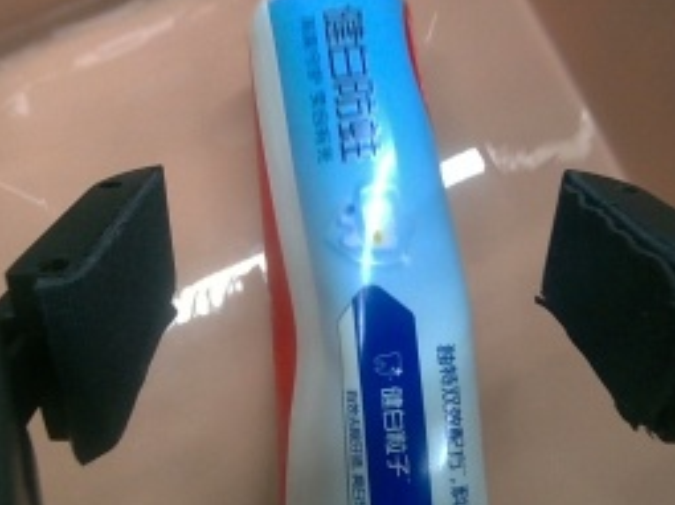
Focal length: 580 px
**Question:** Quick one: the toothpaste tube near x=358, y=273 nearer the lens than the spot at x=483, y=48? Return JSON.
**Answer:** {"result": true}

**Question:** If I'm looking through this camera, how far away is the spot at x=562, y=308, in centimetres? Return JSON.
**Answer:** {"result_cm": 10.8}

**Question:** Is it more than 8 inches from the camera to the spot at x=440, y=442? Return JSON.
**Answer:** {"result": false}

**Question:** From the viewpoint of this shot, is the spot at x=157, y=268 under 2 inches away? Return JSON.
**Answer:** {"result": false}

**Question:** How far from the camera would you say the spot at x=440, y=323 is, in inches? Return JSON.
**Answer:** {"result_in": 4.1}

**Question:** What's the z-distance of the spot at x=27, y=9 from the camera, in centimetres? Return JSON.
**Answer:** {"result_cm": 15.5}

